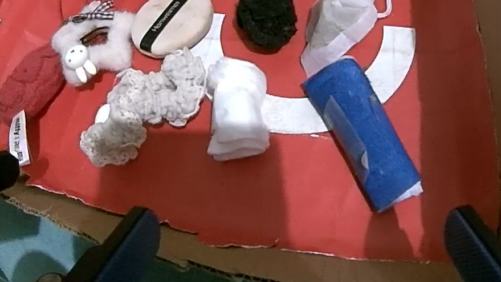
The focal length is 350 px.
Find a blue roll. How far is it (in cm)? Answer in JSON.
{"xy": [339, 91], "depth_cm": 16.8}
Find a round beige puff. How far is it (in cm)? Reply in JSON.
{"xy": [187, 26], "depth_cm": 19.6}
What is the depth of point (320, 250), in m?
0.147
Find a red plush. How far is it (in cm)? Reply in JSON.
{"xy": [35, 80], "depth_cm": 17.5}
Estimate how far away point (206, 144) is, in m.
0.175
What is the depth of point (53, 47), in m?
0.186
